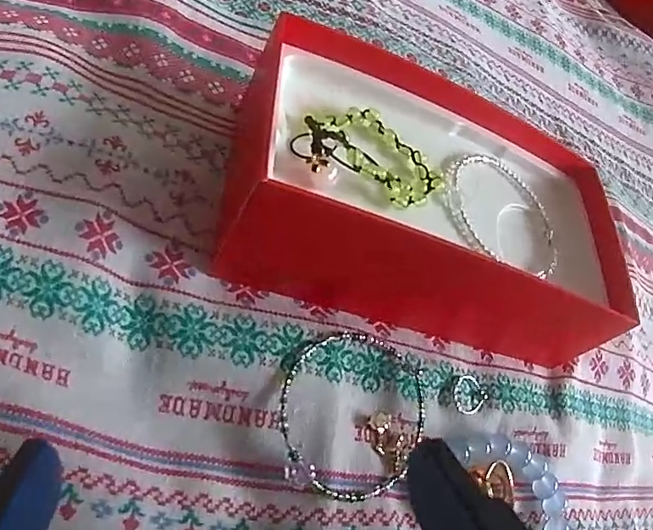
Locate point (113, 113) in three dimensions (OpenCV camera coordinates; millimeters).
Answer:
(-79, -60, 181)

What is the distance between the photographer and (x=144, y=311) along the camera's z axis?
0.162 meters

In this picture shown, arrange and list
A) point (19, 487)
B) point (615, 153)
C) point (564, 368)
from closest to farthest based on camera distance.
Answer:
point (19, 487) < point (564, 368) < point (615, 153)

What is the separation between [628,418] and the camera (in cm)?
25.5

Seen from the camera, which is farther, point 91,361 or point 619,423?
point 619,423

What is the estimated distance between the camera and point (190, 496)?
141 millimetres

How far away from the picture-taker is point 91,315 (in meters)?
0.149

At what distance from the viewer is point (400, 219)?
0.609ft

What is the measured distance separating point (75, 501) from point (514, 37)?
0.435m

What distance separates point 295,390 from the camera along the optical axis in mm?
171

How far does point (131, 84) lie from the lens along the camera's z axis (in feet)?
0.648

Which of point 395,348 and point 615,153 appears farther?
point 615,153

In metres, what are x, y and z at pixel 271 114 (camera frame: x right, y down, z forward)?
(-0.016, -0.046, 0.154)

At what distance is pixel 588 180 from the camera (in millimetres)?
247

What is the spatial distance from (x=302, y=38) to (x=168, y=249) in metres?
0.100

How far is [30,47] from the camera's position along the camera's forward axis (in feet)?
0.562

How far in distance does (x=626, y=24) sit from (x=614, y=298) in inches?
17.11

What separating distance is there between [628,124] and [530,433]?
1.184 feet

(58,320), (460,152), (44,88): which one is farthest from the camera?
(460,152)

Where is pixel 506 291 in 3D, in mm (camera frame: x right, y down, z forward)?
(66, 9, 182)

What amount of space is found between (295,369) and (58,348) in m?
0.078

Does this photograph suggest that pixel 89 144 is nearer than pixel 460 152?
Yes

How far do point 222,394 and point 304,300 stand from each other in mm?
50
